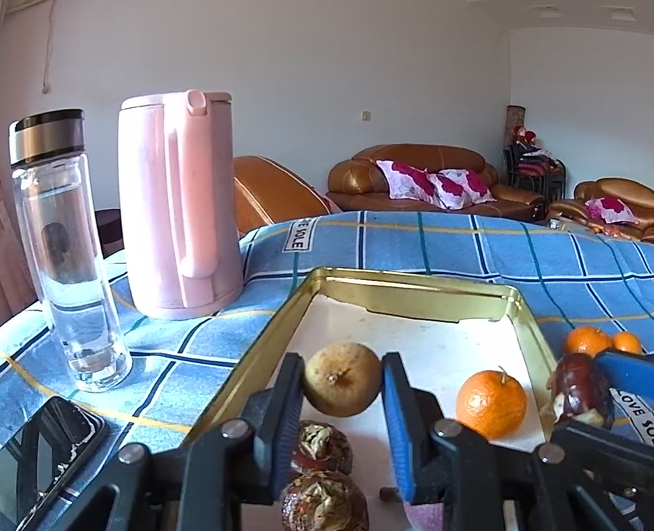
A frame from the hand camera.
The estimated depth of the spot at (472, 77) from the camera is 3.30 meters.
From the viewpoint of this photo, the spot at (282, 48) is 2.21 meters away.
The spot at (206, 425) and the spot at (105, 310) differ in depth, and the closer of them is the spot at (206, 425).
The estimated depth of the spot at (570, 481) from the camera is 0.05 meters.
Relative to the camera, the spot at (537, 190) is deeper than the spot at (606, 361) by 3.23 meters.
